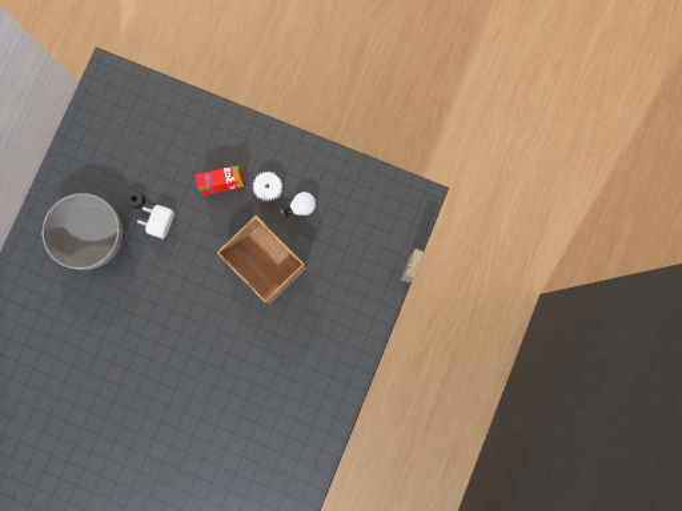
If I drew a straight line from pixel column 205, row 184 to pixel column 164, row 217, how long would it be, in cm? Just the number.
7.4

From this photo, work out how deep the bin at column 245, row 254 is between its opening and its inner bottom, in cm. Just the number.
5.5

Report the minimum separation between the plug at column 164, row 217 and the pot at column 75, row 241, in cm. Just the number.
2.0

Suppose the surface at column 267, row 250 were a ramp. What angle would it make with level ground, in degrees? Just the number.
0

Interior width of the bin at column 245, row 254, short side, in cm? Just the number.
6.6

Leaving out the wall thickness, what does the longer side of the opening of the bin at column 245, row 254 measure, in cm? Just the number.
8.7

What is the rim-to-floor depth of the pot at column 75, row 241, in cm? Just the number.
4.2

